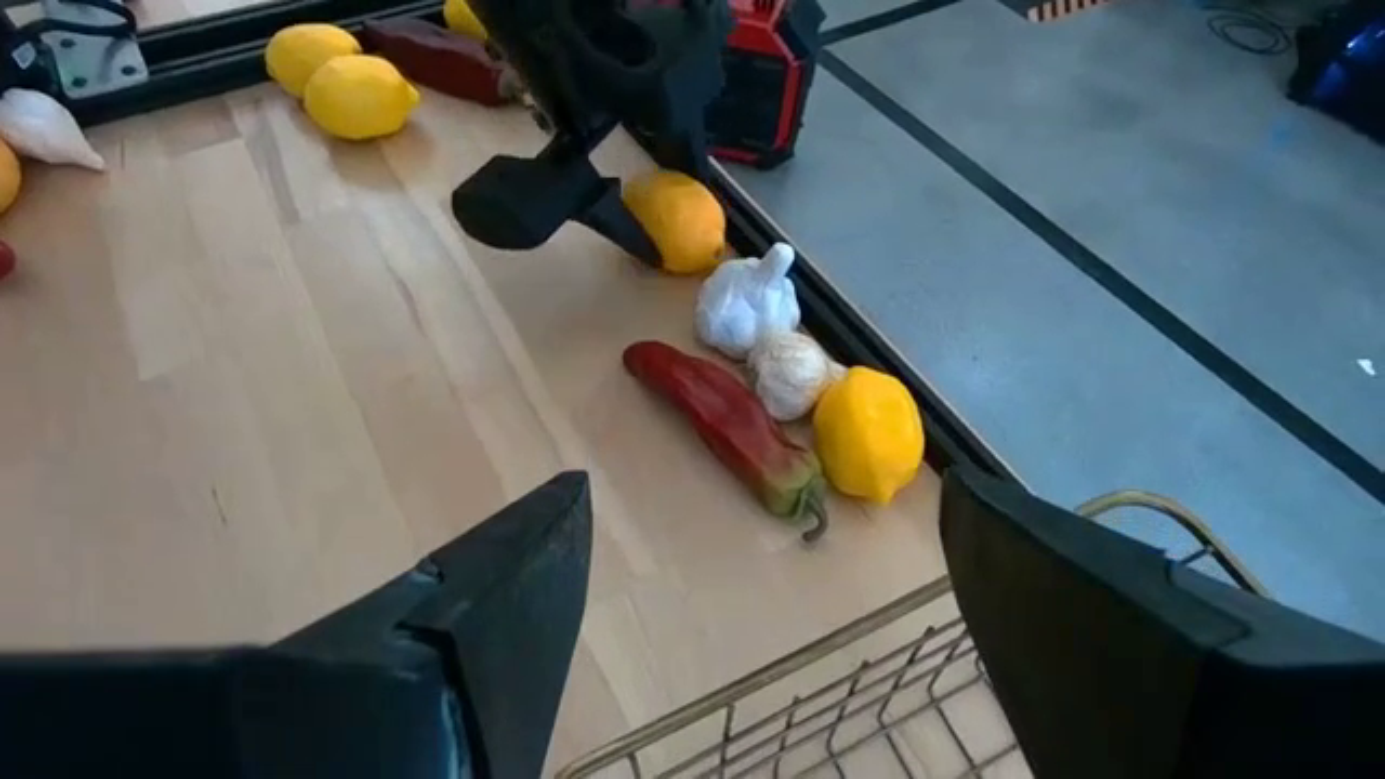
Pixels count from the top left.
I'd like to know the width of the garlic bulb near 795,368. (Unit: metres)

0.043 metres

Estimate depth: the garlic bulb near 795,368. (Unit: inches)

14.2 inches

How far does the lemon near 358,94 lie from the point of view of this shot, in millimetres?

470 millimetres

